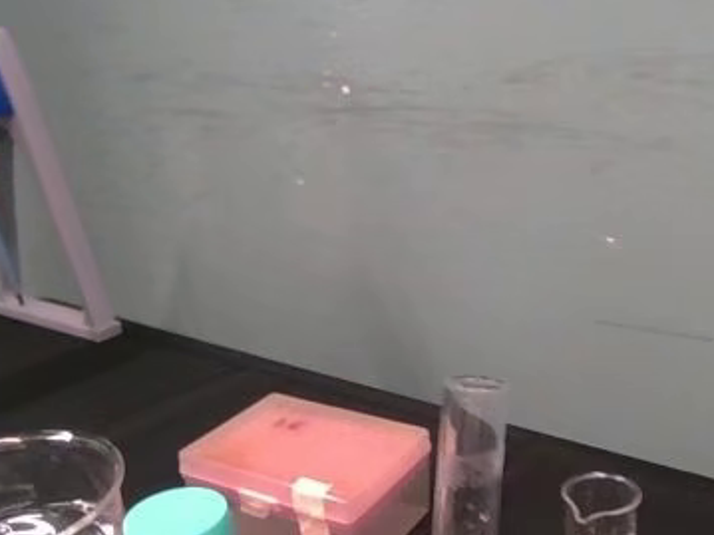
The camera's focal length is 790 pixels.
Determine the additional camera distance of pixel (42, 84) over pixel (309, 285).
0.228 m.
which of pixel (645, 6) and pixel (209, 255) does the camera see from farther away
Pixel (209, 255).
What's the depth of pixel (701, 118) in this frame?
0.667 m.
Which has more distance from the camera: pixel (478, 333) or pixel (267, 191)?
Pixel (267, 191).
